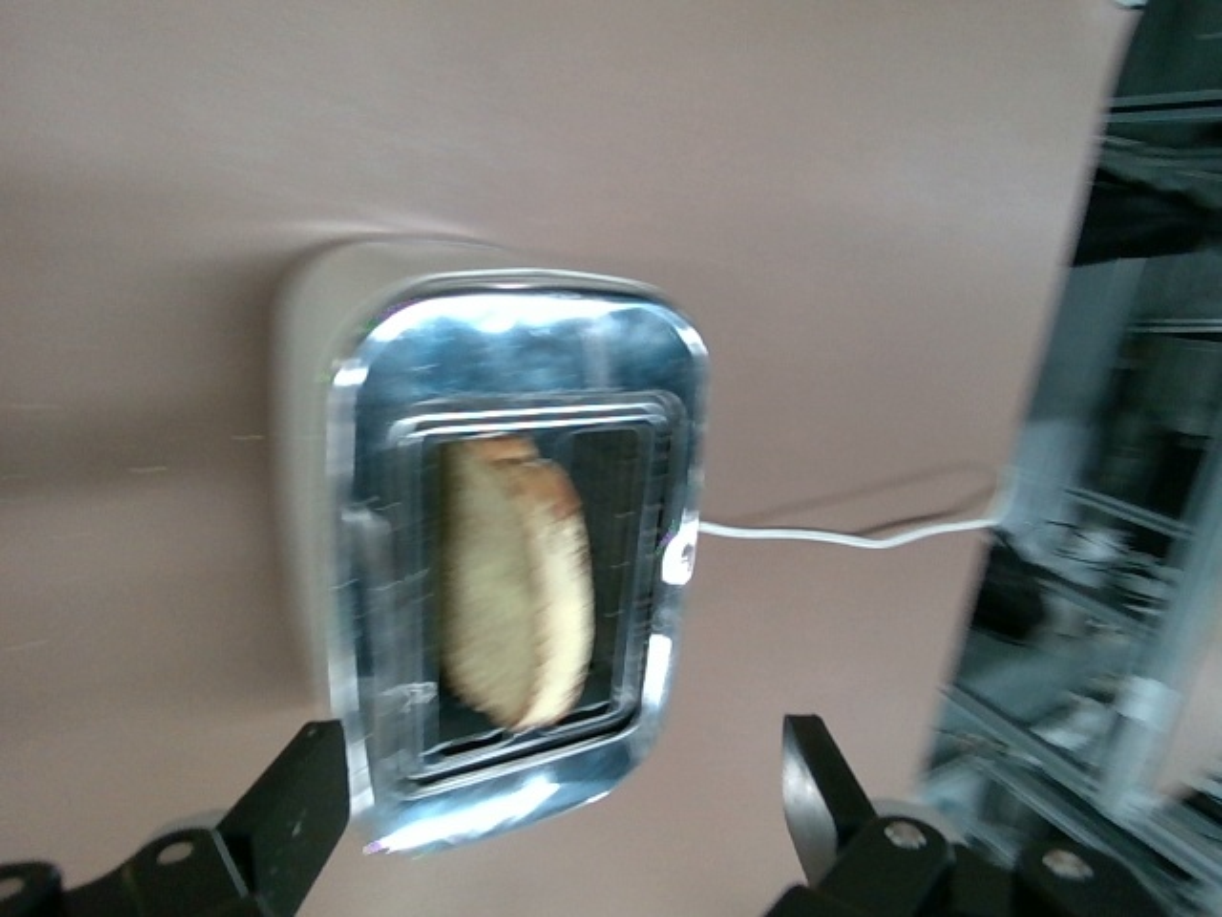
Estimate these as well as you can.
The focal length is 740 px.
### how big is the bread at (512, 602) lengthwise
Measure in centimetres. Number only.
10.8

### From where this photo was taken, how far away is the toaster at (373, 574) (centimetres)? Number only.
26.1

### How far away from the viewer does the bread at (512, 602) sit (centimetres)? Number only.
25.9

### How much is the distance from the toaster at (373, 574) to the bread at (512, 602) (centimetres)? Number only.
5.1

